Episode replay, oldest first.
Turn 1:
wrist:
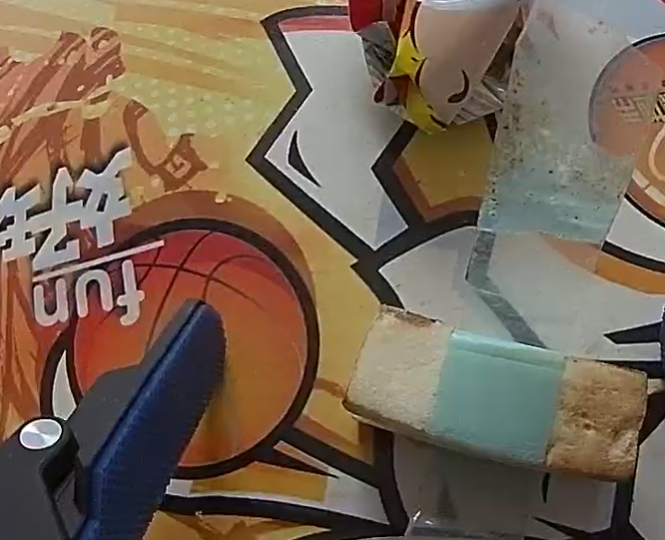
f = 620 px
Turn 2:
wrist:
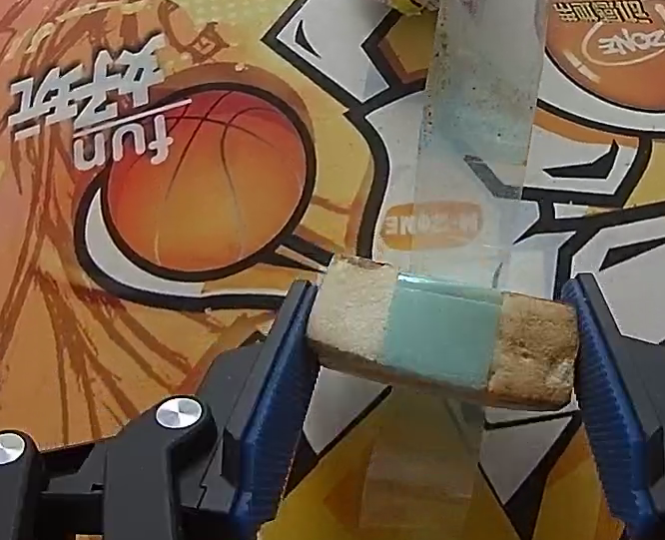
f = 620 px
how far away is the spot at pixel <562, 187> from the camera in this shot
Approx. 142 mm.
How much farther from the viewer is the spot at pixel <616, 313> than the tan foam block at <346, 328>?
Approx. 23 mm.
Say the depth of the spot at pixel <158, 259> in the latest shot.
Approx. 150 mm.
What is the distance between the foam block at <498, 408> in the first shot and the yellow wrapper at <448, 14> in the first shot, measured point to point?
Approx. 79 mm.
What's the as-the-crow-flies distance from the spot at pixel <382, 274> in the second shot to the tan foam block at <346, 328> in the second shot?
Approx. 12 mm.
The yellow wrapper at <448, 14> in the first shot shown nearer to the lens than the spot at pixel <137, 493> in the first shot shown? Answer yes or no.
No.
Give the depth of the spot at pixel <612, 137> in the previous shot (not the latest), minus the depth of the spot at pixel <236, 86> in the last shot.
-37 mm.
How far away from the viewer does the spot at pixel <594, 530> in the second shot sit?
Approx. 117 mm.
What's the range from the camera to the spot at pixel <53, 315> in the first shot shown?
Approx. 137 mm.
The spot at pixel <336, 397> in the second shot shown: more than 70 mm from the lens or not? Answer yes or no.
Yes.
